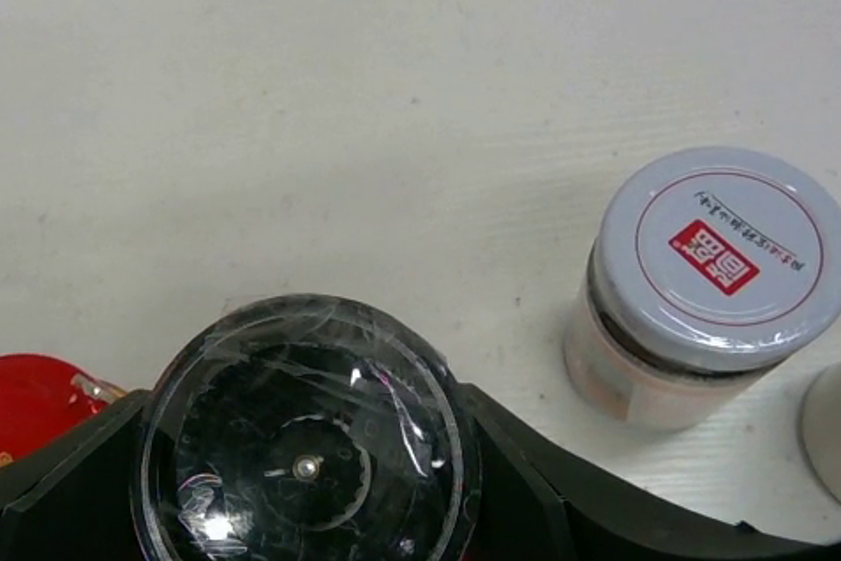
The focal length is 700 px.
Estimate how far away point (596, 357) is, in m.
0.223
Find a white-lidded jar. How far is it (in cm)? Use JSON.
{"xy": [721, 267], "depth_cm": 17.8}
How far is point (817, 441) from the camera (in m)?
0.234
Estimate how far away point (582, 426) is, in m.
0.261
